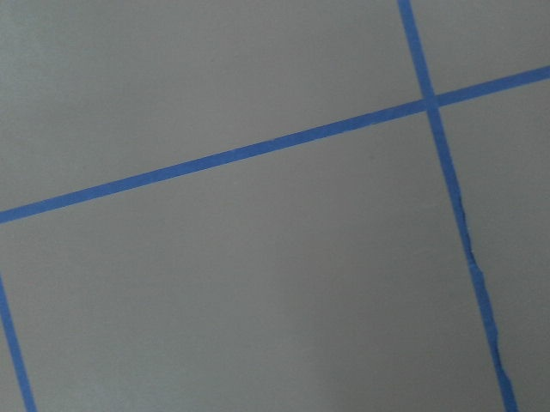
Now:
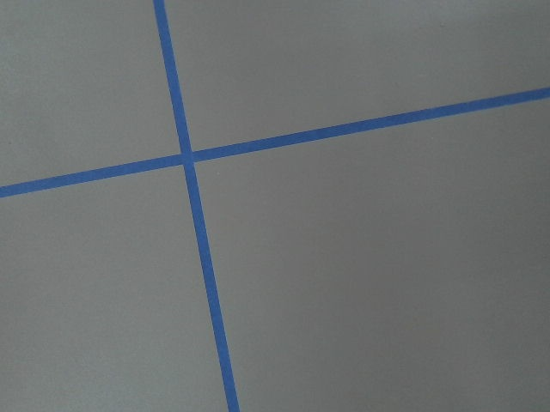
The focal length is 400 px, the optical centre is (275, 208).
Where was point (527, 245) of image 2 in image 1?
[353, 295]
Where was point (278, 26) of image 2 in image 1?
[63, 74]
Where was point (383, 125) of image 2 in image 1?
[183, 172]
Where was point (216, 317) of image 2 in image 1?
[26, 384]
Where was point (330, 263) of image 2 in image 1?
[137, 325]
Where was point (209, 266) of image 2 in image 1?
[15, 333]
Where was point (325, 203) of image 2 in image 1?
[127, 262]
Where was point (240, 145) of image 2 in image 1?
[35, 205]
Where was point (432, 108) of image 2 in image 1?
[235, 149]
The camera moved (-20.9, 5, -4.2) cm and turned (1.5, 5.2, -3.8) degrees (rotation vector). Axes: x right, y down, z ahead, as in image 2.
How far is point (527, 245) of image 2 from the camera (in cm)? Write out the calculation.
In image 1: (353, 295)
Lens distortion: small
Corrected for the turn = (353, 295) rotated by (-1.5, -5.2, 3.8) degrees = (310, 309)
Disparity in x = 310 − 527 = -217 px
Pixels from centre = 310 − 275 = 35 px
Depth = (focal length × move right − pixels from centre × move ahead) ÷ disparity = (400 × (-20.9) − 35 × (-4.2)) ÷ (-217) = (-8360 − (-147)) ÷ (-217) = -8213 ÷ (-217) = 37.8 cm
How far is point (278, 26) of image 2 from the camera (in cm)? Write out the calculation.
In image 1: (63, 74)
Lens distortion: small
Corrected for the turn = (63, 74) rotated by (-1.5, -5.2, 3.8) degrees = (26, 63)
Disparity in x = 26 − 278 = -252 px
Pixels from centre = 26 − 275 = -249 px
Depth = (focal length × move right − pixels from centre × move ahead) ÷ disparity = (400 × (-20.9) − (-249) × (-4.2)) ÷ (-252) = (-8360 − 1045.8) ÷ (-252) = -9405.8 ÷ (-252) = 37.3 cm
